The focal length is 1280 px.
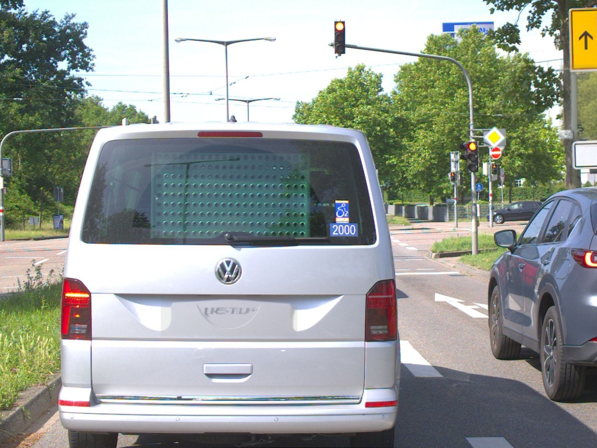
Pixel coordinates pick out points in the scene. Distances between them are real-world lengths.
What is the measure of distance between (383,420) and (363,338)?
42 cm

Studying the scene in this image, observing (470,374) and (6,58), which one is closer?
(470,374)

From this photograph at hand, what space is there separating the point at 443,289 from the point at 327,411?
16.7 metres

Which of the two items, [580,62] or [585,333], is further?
[580,62]

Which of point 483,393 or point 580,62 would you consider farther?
point 580,62

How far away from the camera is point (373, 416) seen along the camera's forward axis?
6500 mm

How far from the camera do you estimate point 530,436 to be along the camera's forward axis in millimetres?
8453

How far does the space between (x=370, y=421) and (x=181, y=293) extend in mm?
1146

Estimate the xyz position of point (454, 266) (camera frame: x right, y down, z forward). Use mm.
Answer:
(3788, 1032, 31056)

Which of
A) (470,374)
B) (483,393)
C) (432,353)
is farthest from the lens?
(432,353)

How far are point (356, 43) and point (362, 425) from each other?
2584cm

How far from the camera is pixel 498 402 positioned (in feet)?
32.8

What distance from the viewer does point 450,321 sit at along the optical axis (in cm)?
1688

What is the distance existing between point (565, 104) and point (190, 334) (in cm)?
2183

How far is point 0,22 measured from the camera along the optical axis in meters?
77.5

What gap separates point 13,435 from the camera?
785 cm

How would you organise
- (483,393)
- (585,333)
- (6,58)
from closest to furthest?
(585,333) < (483,393) < (6,58)

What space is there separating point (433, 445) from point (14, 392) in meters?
2.90

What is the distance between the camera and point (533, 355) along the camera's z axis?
12.1 m

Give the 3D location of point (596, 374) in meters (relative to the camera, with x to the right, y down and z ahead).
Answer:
(2.15, 1.08, 9.23)

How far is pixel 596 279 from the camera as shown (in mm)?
9104

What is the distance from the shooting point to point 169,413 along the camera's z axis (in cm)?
648

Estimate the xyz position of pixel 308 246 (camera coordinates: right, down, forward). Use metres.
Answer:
(0.05, 0.11, 6.47)
